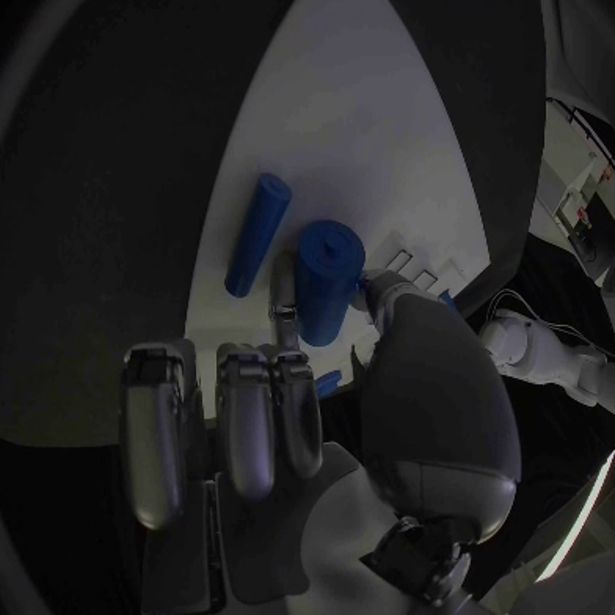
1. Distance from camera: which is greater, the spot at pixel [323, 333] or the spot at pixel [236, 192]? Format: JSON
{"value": "spot at pixel [323, 333]"}
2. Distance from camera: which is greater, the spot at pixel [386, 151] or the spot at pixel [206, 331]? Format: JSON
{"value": "spot at pixel [206, 331]"}
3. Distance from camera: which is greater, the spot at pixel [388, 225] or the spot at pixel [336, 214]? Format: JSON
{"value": "spot at pixel [388, 225]"}
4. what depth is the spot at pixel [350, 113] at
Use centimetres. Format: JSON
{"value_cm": 7.2}
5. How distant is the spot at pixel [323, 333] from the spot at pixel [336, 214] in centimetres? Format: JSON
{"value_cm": 5.7}
